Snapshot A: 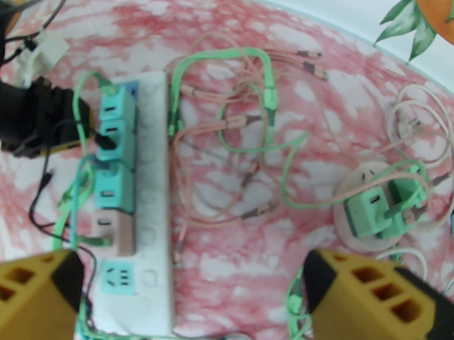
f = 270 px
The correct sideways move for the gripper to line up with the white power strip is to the left.
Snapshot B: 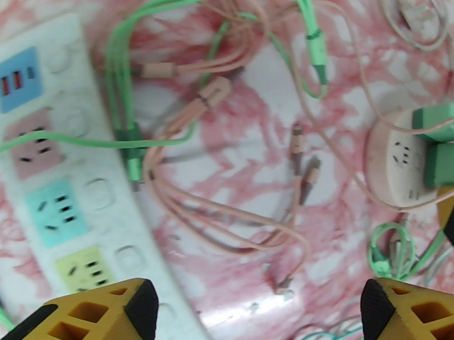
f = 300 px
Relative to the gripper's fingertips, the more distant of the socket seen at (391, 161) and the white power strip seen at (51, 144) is the socket.
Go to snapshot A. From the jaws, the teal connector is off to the left as seen in the photo.
